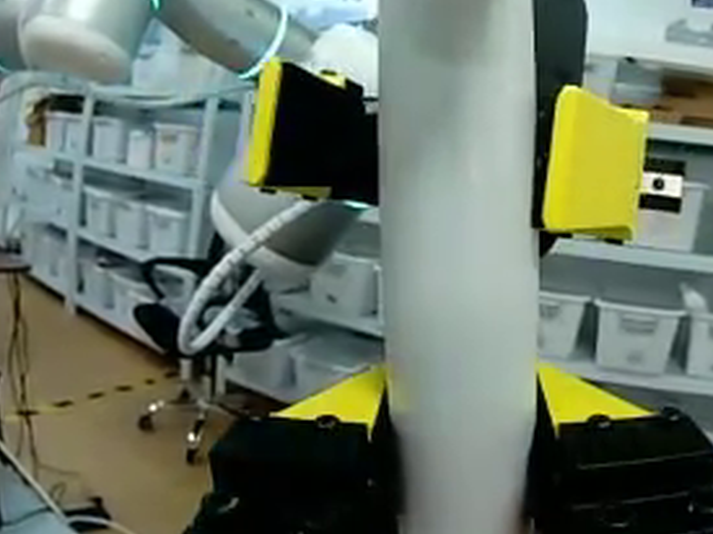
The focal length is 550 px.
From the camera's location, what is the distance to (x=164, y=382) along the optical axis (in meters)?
2.478

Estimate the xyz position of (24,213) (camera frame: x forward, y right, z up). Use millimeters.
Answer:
(3682, -2605, 275)

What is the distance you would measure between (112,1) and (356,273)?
1.668 m

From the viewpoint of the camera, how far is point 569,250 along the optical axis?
171.1 cm

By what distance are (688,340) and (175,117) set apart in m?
2.867

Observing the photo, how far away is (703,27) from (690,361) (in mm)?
1417

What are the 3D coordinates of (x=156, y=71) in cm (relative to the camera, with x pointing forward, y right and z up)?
(264.0, -109.6, 97.2)

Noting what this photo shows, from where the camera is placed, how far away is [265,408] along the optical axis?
2375 millimetres

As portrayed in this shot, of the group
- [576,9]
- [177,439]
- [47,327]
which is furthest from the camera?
[47,327]

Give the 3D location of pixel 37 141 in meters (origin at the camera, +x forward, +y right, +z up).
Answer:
(3.422, -2.360, 0.769)

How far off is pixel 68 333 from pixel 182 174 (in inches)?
46.84

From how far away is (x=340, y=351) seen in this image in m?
2.282

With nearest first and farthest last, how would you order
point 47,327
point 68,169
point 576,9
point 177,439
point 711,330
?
1. point 576,9
2. point 711,330
3. point 177,439
4. point 47,327
5. point 68,169

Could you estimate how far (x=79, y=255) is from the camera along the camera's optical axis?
10.405 ft

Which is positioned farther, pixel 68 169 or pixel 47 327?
pixel 68 169

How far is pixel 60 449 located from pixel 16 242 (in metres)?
2.733

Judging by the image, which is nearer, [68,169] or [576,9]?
[576,9]

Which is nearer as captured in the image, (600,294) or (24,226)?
(600,294)

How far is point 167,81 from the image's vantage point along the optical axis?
2.592 metres

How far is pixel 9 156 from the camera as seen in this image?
385.2 centimetres

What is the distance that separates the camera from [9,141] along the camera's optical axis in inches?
153.11

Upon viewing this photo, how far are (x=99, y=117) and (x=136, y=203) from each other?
667 mm

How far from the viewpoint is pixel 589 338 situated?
1797mm
